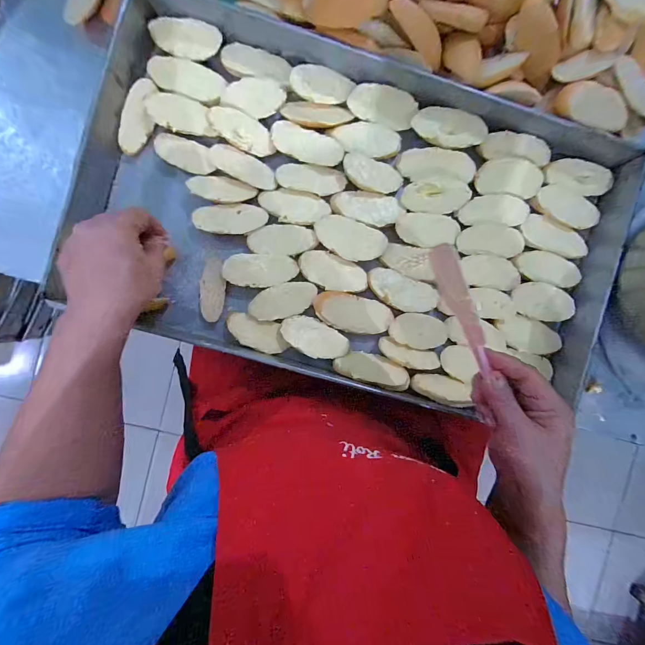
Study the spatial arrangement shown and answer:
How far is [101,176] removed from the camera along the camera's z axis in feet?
1.218

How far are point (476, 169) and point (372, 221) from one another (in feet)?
0.480

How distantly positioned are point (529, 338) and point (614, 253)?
132mm

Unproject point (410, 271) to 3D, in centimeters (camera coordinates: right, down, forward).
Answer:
(11.0, -6.2, 38.6)

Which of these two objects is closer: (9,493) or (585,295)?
(9,493)

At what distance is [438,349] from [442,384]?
0.050 metres

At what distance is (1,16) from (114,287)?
1.321 ft

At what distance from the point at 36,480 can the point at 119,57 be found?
42.5 centimetres

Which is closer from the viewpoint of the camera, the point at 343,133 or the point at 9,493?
the point at 9,493

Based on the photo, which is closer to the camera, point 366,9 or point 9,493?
point 9,493

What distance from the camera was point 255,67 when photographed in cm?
37.5

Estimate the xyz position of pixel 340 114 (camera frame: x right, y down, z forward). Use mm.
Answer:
(23, -252, 384)

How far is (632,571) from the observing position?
1.134m

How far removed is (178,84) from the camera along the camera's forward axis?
37.2 centimetres

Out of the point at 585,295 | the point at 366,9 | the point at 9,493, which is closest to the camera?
the point at 9,493

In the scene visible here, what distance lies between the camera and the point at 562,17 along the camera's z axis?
1.196 feet

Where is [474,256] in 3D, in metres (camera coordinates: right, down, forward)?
(0.190, -0.082, 0.388)

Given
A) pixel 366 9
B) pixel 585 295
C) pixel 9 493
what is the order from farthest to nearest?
pixel 585 295, pixel 366 9, pixel 9 493

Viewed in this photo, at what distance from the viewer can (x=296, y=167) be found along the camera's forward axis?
0.383 meters

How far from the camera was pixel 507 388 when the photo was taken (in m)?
0.269

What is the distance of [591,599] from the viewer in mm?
1260

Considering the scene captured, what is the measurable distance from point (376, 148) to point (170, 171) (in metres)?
0.251

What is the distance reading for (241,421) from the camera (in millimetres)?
389
